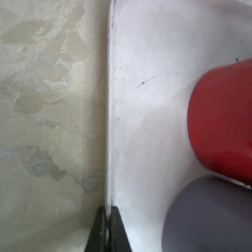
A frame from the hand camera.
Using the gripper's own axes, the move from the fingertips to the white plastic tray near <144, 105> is 3 centimetres right, 5 centimetres up and 4 centimetres forward.
